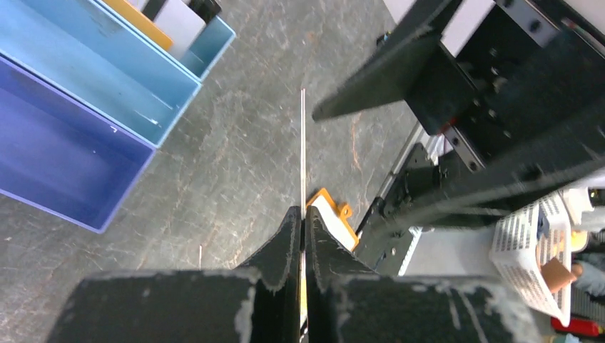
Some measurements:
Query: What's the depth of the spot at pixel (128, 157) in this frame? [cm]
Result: about 28.6 cm
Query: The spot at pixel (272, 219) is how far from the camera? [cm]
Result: about 39.0 cm
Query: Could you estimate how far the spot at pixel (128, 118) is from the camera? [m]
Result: about 0.298 m
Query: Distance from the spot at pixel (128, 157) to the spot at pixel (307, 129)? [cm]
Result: about 23.9 cm
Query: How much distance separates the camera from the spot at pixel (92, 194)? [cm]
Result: about 27.0 cm
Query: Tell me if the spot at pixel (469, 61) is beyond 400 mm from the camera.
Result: no
